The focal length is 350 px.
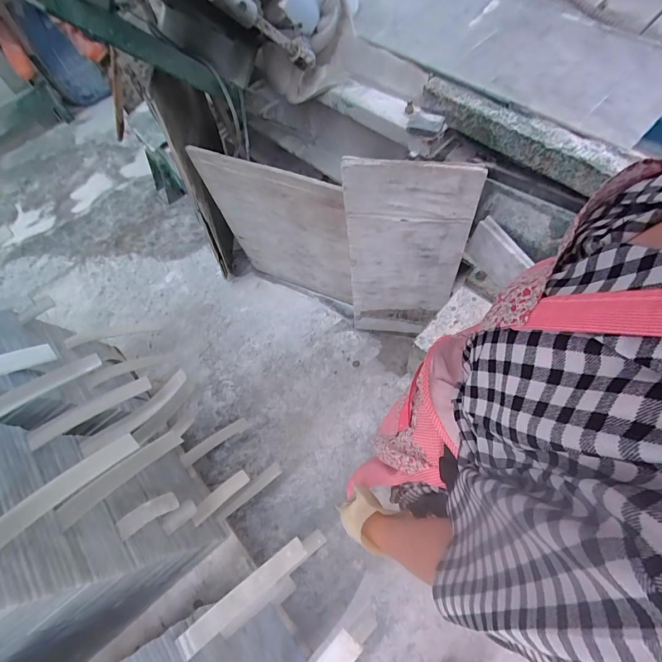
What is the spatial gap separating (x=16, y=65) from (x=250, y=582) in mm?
2427

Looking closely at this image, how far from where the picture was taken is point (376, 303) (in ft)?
4.00

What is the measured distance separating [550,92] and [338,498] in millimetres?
1188

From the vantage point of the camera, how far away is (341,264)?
1232mm

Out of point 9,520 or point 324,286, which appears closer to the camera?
point 9,520

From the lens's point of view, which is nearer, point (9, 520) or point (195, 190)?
point (9, 520)

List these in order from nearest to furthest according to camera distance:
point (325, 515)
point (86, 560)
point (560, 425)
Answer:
point (560, 425) → point (86, 560) → point (325, 515)

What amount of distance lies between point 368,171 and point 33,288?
1654 mm

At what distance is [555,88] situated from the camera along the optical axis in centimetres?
72.3

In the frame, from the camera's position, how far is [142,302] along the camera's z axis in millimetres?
1566

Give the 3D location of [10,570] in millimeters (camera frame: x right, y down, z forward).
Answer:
(-410, 309, 454)

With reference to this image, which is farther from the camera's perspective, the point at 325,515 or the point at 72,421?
the point at 325,515

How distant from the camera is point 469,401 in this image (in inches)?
9.66

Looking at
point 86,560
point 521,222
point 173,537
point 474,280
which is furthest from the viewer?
point 474,280

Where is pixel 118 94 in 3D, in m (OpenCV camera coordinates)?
(-0.819, -0.908, 1.496)

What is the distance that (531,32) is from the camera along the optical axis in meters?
0.84

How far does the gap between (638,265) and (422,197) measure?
28.52 inches

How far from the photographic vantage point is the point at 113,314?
1.56m

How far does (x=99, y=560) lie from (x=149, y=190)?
5.614 ft

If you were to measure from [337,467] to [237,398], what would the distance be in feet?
1.48

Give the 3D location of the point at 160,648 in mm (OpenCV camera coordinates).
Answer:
(-260, 488, 522)

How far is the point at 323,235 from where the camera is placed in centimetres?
113.1

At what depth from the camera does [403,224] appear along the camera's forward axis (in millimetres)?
913
